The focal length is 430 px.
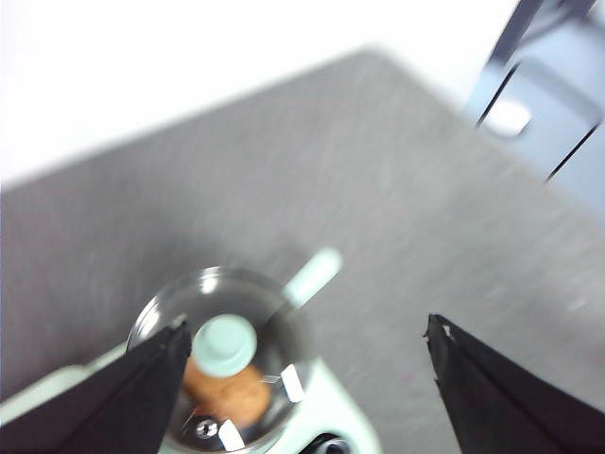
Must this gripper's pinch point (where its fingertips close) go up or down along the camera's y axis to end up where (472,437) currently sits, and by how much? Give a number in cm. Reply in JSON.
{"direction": "down", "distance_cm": 1.7}

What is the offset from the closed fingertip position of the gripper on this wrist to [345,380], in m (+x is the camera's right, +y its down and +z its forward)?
(0.042, 0.152, 0.386)

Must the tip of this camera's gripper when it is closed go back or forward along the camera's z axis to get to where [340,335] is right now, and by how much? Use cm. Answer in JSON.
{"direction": "forward", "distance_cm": 41.7}

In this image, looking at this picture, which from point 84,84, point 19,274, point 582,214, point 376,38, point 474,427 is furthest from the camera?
point 376,38

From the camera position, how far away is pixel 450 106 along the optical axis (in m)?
0.82

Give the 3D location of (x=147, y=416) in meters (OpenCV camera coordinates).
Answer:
(-0.036, 0.043, 0.097)

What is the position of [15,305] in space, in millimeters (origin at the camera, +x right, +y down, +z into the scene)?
(-337, 89, 493)

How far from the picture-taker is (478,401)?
0.09 m

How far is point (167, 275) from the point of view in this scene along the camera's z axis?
1.785ft

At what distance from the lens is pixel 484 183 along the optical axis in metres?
0.73

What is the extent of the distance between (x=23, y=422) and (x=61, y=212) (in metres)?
0.57

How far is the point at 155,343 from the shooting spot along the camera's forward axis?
0.10m

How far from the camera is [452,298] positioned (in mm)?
596

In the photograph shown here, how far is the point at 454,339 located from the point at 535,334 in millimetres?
569

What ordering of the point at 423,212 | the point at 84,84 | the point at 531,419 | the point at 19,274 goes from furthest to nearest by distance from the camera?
the point at 423,212
the point at 84,84
the point at 19,274
the point at 531,419

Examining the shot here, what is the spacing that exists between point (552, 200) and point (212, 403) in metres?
0.66

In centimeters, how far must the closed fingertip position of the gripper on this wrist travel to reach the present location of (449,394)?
3.9

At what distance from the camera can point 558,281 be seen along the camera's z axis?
64.3 centimetres

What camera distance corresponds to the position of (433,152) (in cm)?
74.8

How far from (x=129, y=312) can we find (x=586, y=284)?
64.3 cm

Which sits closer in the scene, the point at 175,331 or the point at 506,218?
the point at 175,331

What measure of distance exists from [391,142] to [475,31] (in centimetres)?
66.0

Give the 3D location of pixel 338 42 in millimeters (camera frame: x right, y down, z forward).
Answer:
(58, -365, 847)

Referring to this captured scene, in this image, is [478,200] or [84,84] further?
[478,200]

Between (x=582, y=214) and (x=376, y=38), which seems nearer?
(x=582, y=214)

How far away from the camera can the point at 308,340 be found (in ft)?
1.23

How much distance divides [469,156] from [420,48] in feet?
1.43
